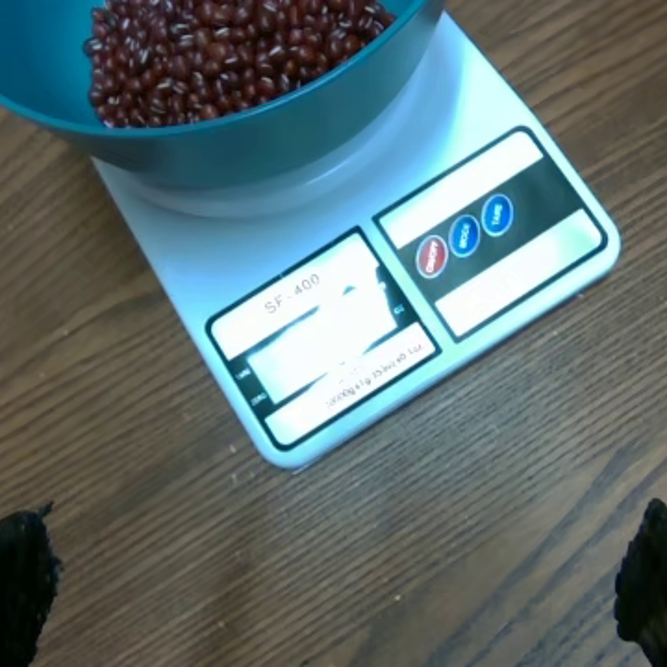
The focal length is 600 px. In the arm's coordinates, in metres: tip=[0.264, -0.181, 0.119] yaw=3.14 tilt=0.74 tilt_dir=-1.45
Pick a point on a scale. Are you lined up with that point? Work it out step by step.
Scale: pixel (352, 271)
Where the gripper would land if it went straight down: (386, 525)
Error right in the image ~ -0.010 m
Error up in the image ~ 0.089 m
Image right, in the arm's axes = (cos(yaw), sin(yaw)) = (cos(3.14), sin(3.14)) = (-1.000, 0.002)
Image up, in the arm's axes = (-sin(yaw), cos(yaw)) = (-0.002, -1.000)
Move = error right * image right + error up * image up = -0.010 * (-1.000, 0.002) + 0.089 * (-0.002, -1.000) = (0.010, -0.089) m
New position = tip + move = (0.264, -0.181) + (0.010, -0.089) = (0.274, -0.270) m
Distance to move = sqrt(0.010**2 + (-0.089)**2) = 0.090 m
Lined up (within 0.02 m)? 0.090 >= 0.02, so no
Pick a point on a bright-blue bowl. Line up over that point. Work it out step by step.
Bright-blue bowl: pixel (10, 39)
Where the gripper would land if it went straight down: (386, 525)
Error right in the image ~ -0.118 m
Error up in the image ~ 0.154 m
Image right, in the arm's axes = (cos(yaw), sin(yaw)) = (cos(3.14), sin(3.14)) = (-1.000, 0.002)
Image up, in the arm's axes = (-sin(yaw), cos(yaw)) = (-0.002, -1.000)
Move = error right * image right + error up * image up = -0.118 * (-1.000, 0.002) + 0.154 * (-0.002, -1.000) = (0.118, -0.154) m
New position = tip + move = (0.264, -0.181) + (0.118, -0.154) = (0.382, -0.335) m
Distance to move = sqrt(0.118**2 + (-0.154)**2) = 0.194 m
Already lined up (within 0.02 m)? 0.194 >= 0.02, so no
